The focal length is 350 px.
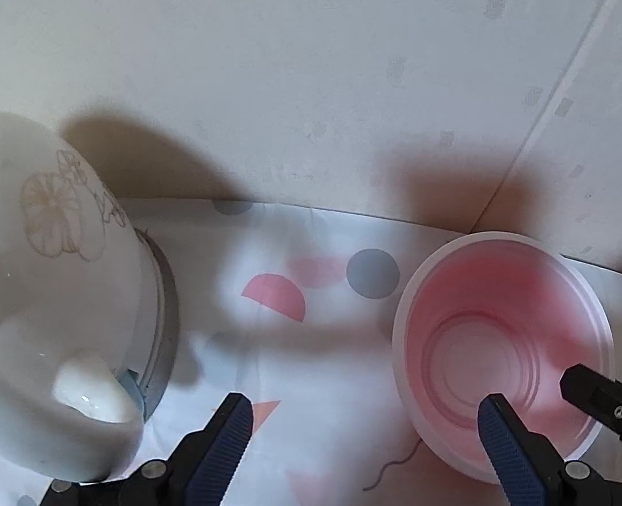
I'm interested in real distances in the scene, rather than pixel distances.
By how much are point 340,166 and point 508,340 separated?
146 millimetres

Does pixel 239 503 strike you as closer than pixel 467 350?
Yes

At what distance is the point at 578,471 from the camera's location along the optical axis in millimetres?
51

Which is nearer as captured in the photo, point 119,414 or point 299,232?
point 119,414

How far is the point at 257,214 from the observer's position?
0.757 feet

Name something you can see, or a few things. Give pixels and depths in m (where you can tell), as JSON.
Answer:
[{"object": "patterned tablecloth", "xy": [309, 417], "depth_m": 0.168}, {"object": "pink plastic bowl", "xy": [504, 337], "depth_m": 0.185}, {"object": "wall", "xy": [367, 74], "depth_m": 0.143}, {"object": "white teapot", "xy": [25, 275]}]

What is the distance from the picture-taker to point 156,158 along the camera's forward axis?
206 mm

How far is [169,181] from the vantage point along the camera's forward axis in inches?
8.91

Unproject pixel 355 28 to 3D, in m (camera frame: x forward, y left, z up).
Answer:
(0.123, -0.014, 0.095)

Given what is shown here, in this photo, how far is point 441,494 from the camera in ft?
0.471

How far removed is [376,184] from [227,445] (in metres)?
0.164

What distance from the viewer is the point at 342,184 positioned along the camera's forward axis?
0.210 meters

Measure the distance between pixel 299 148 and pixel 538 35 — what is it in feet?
0.444

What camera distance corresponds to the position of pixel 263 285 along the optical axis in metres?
0.206

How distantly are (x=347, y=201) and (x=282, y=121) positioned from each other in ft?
0.234

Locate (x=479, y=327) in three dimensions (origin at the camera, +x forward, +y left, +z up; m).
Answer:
(0.189, -0.101, -0.043)

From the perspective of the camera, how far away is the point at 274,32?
5.10 inches

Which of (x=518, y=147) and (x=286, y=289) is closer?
(x=518, y=147)
